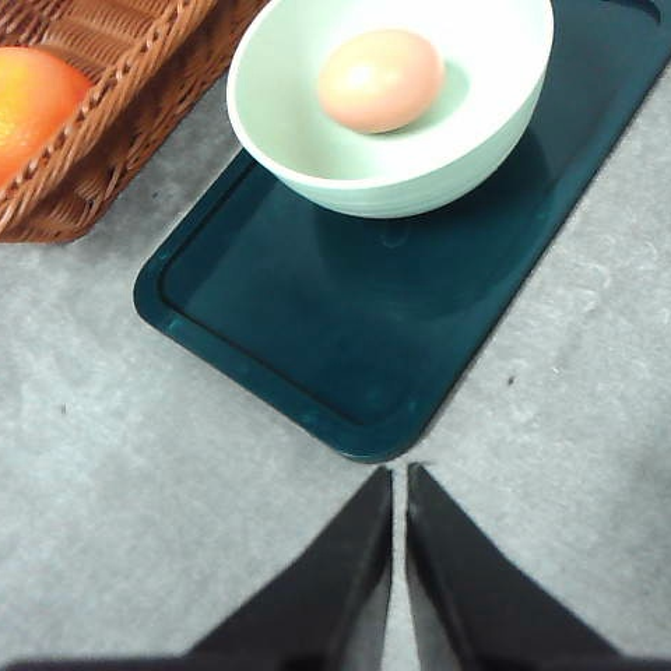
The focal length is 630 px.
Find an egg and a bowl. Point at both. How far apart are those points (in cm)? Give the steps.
Egg: at (380, 80), depth ~ 27.3 cm
Bowl: at (492, 63), depth ~ 28.2 cm
Gap in the image plane ~ 5.1 cm
Depth gap = 28.2 - 27.3 = 0.9 cm
Straight-line distance = sqrt(gap in the image plane**2 + depth gap**2) = sqrt(5.1**2 + 0.9**2) = 5.2 cm
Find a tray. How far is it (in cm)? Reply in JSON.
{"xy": [347, 320], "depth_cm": 27.4}
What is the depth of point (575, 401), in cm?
24.2
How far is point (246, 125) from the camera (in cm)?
25.3
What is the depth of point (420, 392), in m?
0.25
